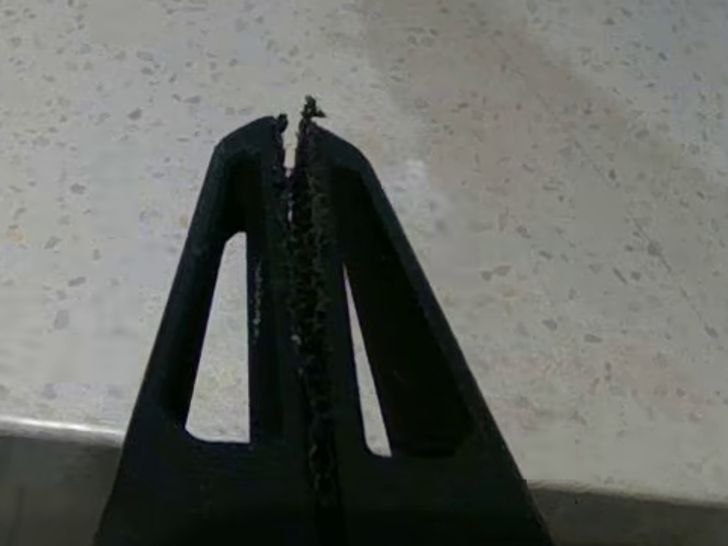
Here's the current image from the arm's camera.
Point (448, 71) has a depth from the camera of twenty-nine centimetres.
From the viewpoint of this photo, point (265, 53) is twenty-eight centimetres away.
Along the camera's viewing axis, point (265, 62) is twenty-eight centimetres out.
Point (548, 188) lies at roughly twenty-eight centimetres from the camera.
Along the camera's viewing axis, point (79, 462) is twenty-two centimetres out.
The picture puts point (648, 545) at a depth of twenty-six centimetres.
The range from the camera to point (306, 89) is twenty-eight centimetres.
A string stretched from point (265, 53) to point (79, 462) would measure thirteen centimetres.
